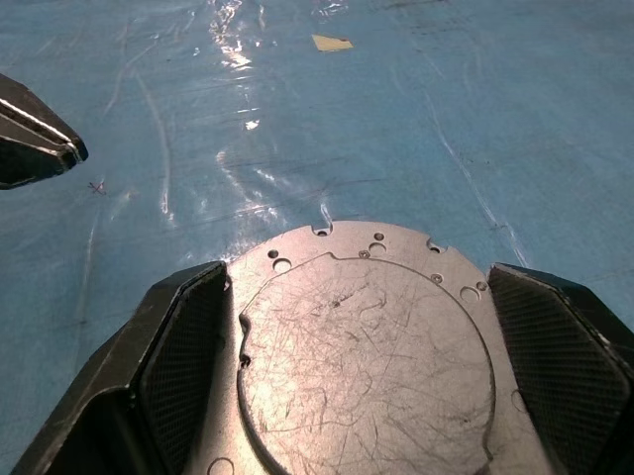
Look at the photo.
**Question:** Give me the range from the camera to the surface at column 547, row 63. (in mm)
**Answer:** Roughly 243 millimetres

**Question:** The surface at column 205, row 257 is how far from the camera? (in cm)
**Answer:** Roughly 15.9 centimetres

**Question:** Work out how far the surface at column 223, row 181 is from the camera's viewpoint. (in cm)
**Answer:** Roughly 18.7 centimetres

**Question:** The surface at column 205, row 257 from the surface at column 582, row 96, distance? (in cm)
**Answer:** Roughly 22.6 centimetres

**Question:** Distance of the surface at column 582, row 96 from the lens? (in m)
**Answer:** Roughly 0.220 metres

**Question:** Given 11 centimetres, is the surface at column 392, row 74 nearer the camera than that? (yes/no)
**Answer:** No

